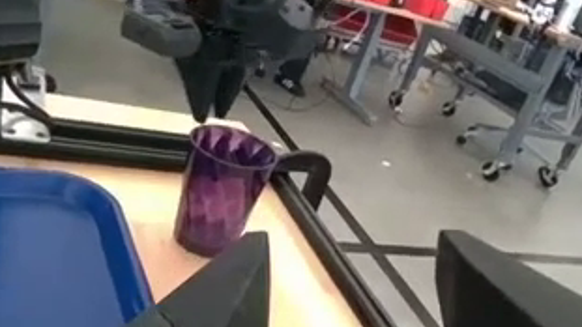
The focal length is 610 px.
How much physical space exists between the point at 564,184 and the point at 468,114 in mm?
1006

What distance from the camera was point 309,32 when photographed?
47.5cm

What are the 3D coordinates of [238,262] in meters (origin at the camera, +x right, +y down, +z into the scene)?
(-0.008, 0.015, 0.090)

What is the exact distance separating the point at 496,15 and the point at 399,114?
92.2 centimetres

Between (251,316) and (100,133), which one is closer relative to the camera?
(251,316)

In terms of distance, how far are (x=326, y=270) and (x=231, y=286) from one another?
0.580 meters

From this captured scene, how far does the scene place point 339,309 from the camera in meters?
0.595

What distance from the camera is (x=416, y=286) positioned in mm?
2351

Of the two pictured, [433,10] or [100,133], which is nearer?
[100,133]

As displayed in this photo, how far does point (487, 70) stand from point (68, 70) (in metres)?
2.506

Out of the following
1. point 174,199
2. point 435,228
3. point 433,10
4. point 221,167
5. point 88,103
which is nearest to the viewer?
point 221,167

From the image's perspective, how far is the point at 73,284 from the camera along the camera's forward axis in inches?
19.83

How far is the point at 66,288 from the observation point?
1.637ft

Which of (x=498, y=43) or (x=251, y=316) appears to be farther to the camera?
(x=498, y=43)

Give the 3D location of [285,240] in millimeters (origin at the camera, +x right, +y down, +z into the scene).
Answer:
(-6, 85, 678)

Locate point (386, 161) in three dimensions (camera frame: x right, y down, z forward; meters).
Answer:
(0.532, -0.011, 3.390)

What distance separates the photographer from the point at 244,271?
0.284 ft

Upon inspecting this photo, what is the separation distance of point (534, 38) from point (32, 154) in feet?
11.371

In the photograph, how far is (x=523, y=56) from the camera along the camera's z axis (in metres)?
3.756

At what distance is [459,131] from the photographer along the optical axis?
4.380 m

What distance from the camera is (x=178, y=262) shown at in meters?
0.578

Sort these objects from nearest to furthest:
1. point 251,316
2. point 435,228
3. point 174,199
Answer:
1. point 251,316
2. point 174,199
3. point 435,228

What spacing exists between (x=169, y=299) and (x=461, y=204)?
3.247 meters
